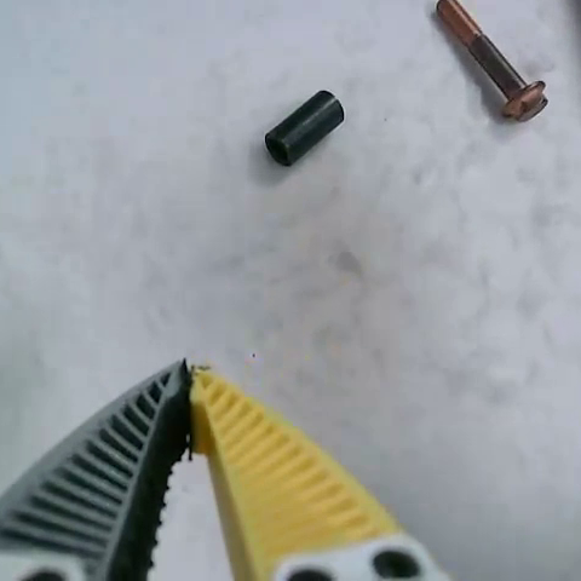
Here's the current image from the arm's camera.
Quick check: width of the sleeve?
approximately 1.7 cm
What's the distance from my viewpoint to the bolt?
approximately 26.2 cm
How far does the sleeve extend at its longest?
approximately 3.8 cm
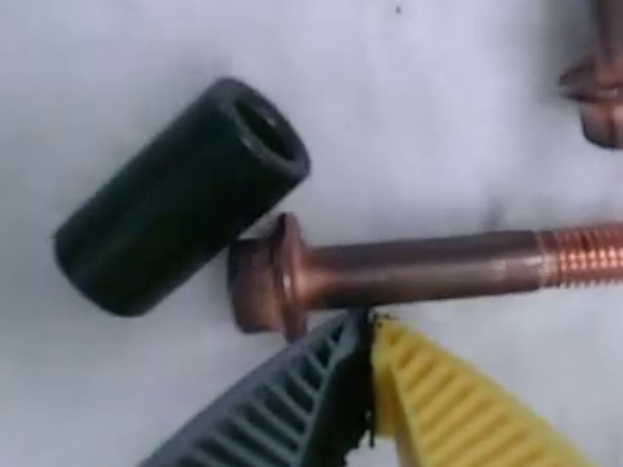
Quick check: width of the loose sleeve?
approximately 1.8 cm
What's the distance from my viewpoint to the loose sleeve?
approximately 10.6 cm
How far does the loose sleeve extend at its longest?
approximately 3.8 cm
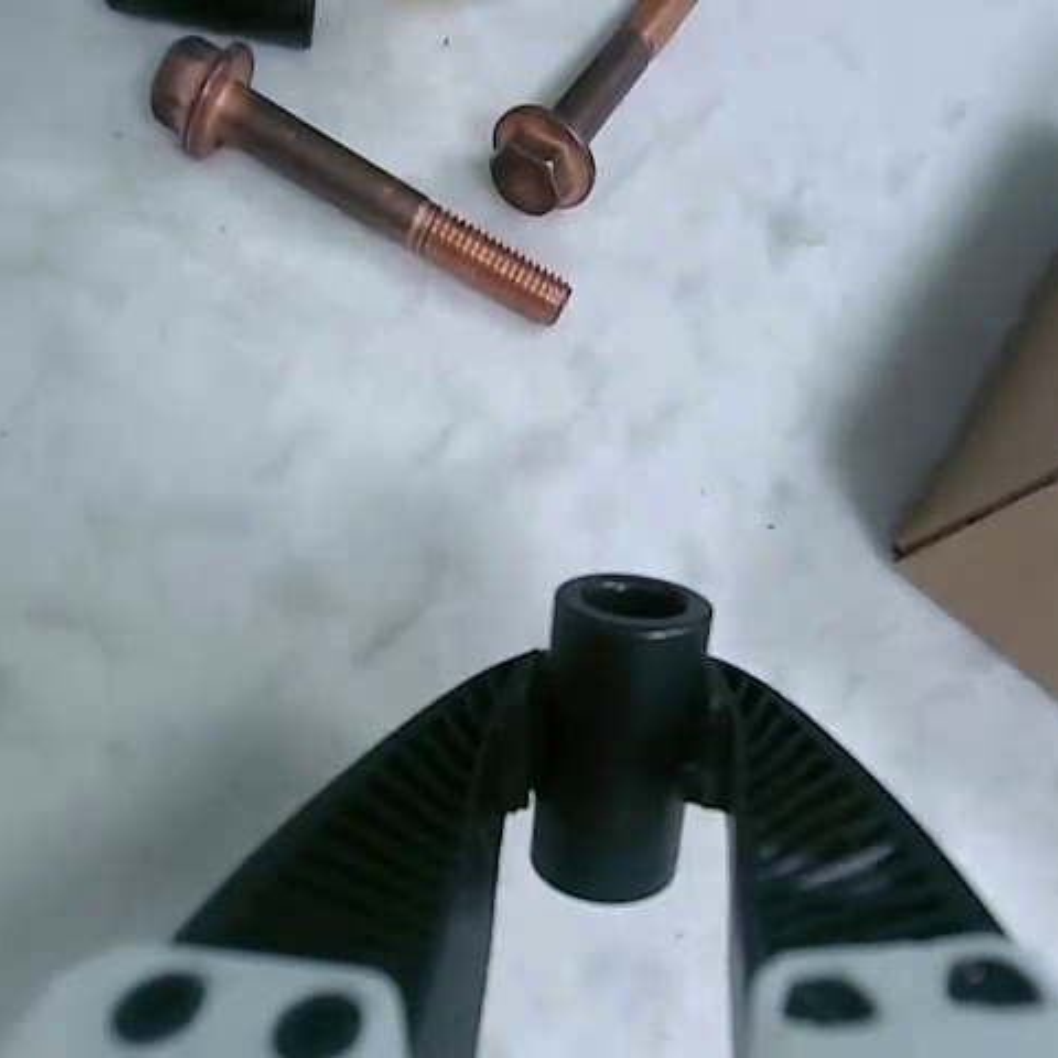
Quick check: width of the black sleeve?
approximately 2.1 cm
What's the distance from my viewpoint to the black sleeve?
approximately 11.5 cm
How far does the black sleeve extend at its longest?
approximately 4.0 cm
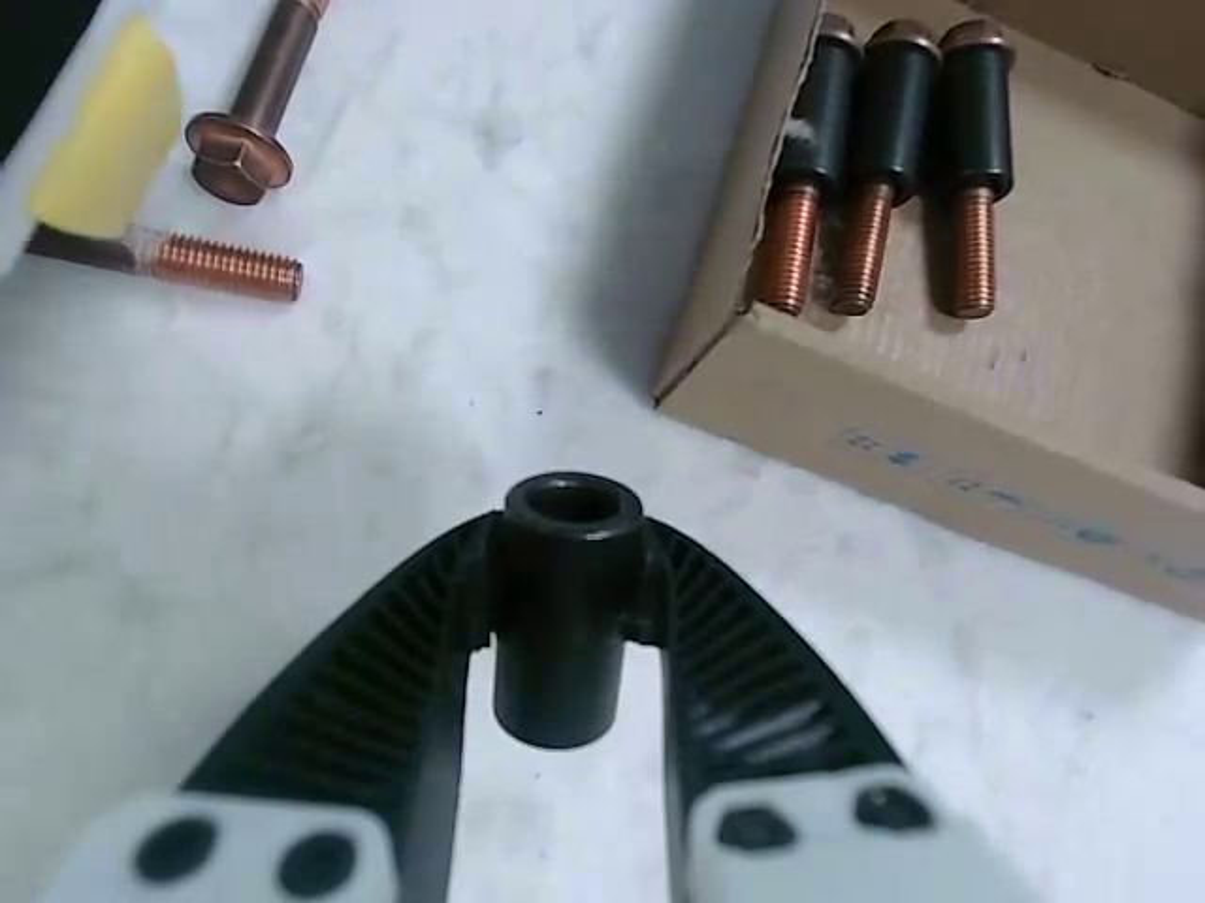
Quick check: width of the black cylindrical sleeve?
approximately 1.8 cm
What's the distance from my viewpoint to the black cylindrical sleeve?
approximately 12.3 cm
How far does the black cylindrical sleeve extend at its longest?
approximately 4.2 cm
